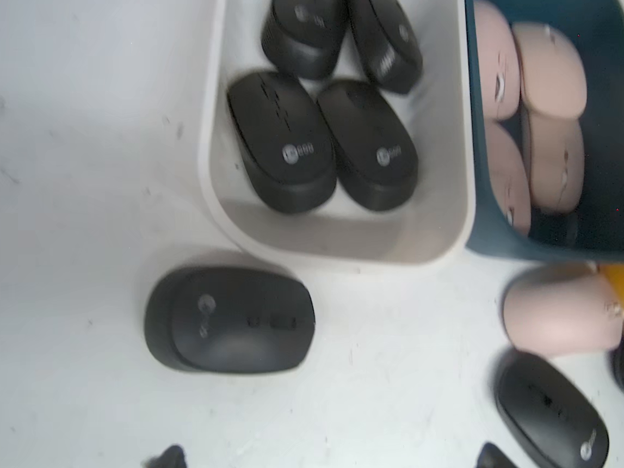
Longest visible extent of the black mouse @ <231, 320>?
Around 3.8 inches, longest side.
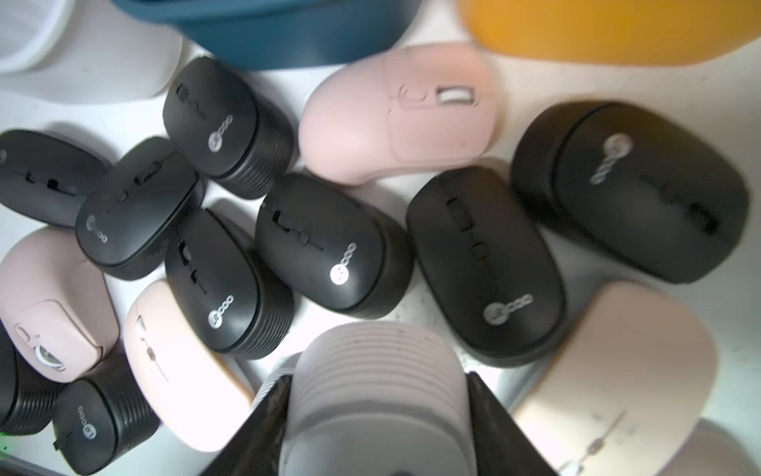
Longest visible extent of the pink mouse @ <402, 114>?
Around 4.0 inches, longest side.
